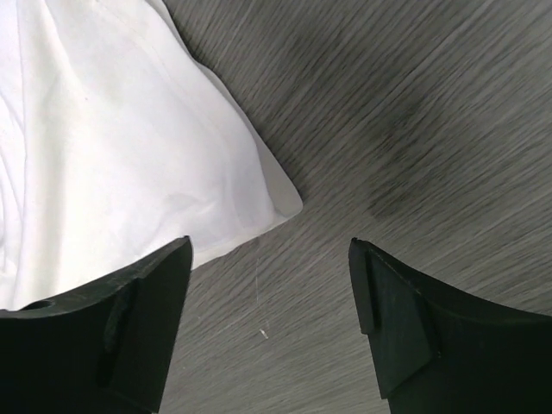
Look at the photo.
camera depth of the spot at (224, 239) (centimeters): 20.4
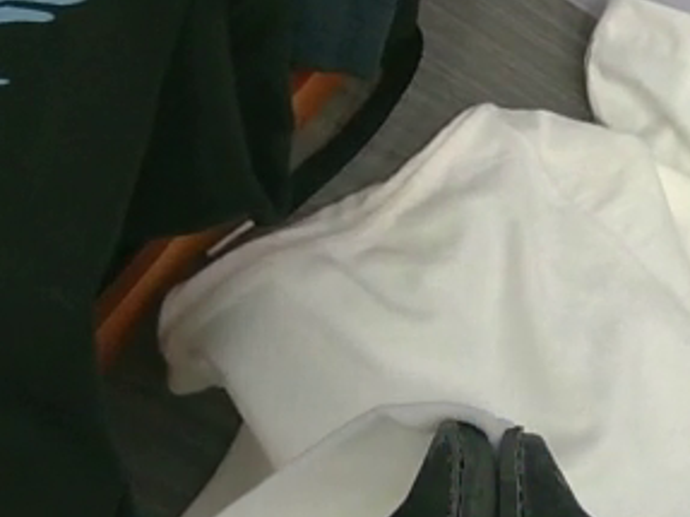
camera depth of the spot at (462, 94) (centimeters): 38.2
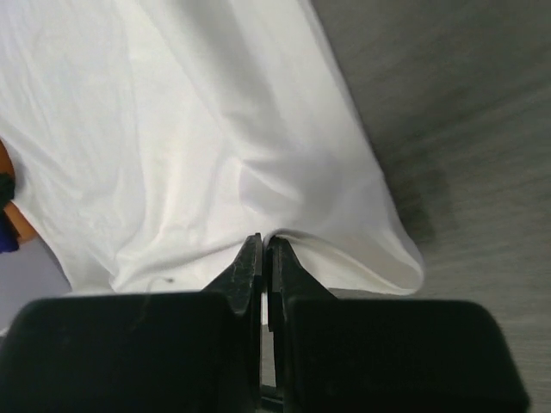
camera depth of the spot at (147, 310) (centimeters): 3.4
